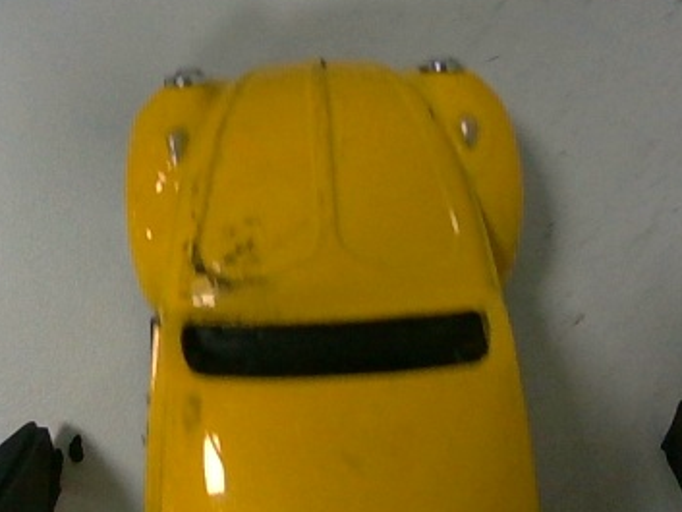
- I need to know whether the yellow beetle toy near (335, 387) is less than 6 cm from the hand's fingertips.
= Yes
